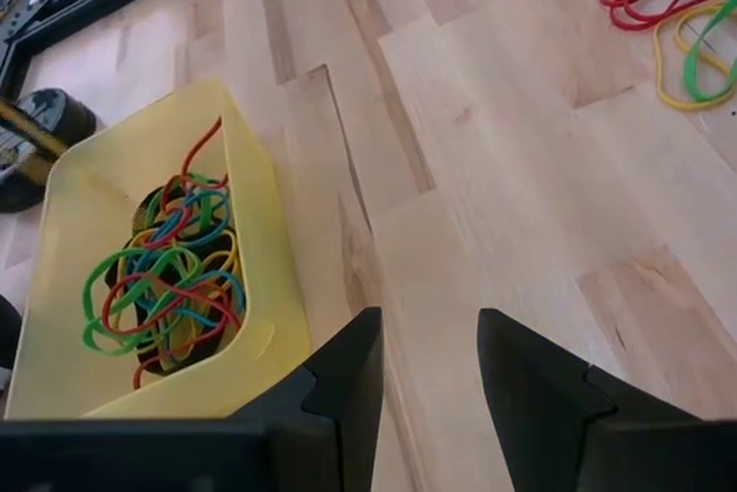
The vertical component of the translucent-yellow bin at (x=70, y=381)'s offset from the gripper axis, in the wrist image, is 8.1 centimeters down.
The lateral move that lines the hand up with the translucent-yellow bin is 17.1 centimeters to the left.
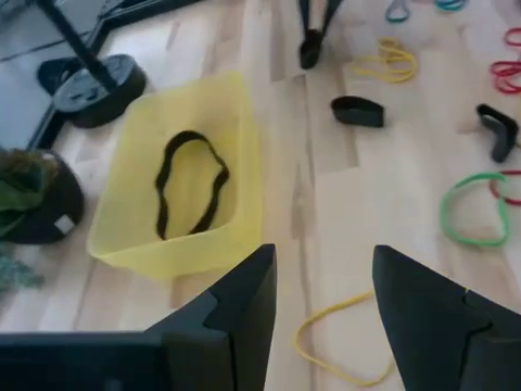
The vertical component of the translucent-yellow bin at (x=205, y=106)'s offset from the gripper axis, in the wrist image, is 1.9 centimeters up.
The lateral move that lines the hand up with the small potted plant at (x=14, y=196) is 25.1 centimeters to the left.
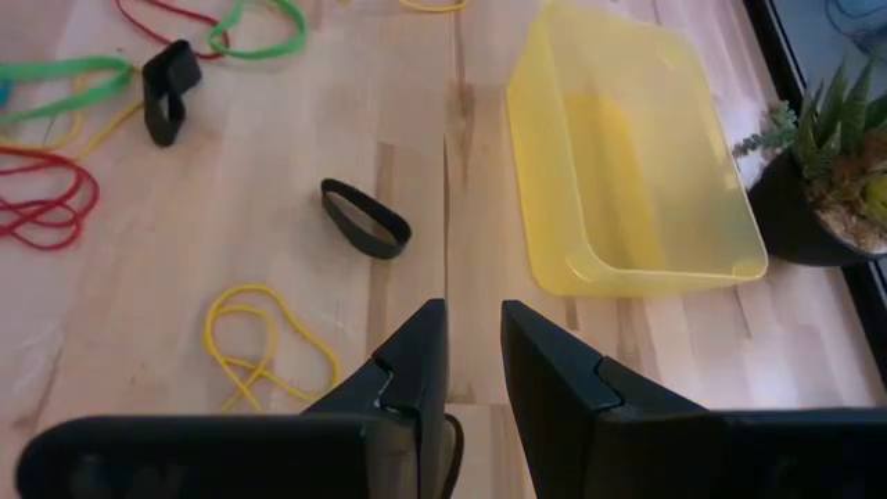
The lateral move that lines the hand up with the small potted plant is 25.0 centimeters to the right.
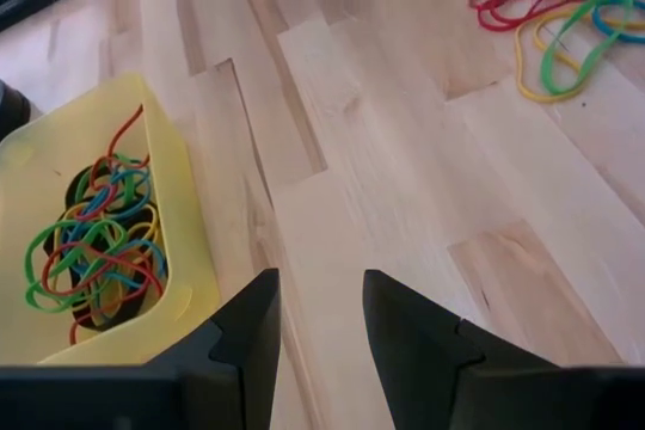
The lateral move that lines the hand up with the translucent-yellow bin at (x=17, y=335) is 17.0 centimeters to the left.
